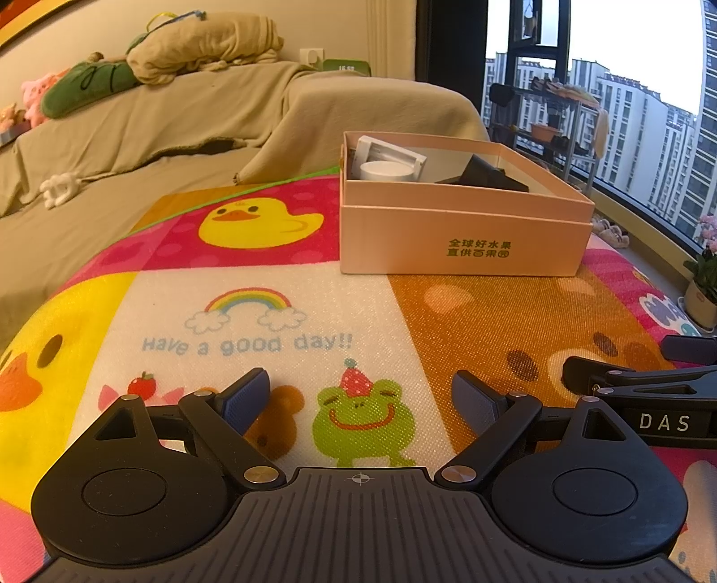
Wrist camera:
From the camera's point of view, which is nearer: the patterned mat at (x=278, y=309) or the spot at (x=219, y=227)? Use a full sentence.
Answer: Looking at the patterned mat at (x=278, y=309) and the spot at (x=219, y=227), the camera sits closer to the patterned mat at (x=278, y=309).
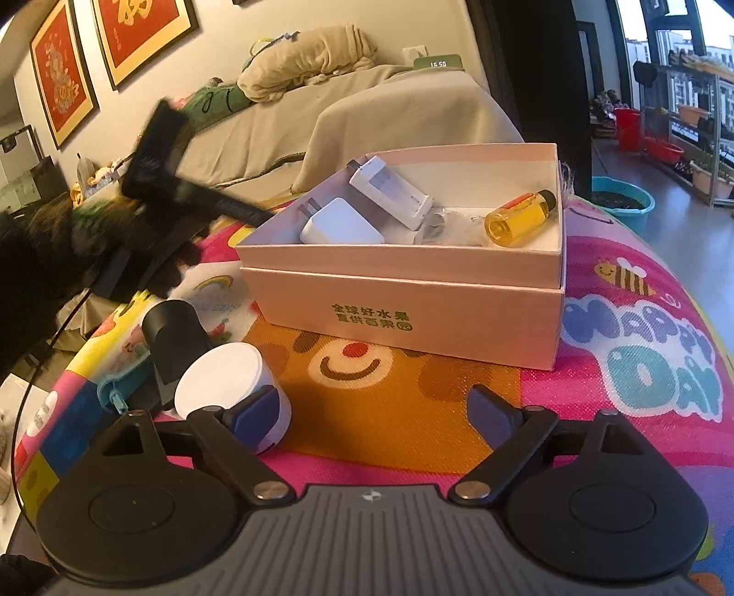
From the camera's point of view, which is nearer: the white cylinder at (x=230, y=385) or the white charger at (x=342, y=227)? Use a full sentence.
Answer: Looking at the white cylinder at (x=230, y=385) and the white charger at (x=342, y=227), the camera sits closer to the white cylinder.
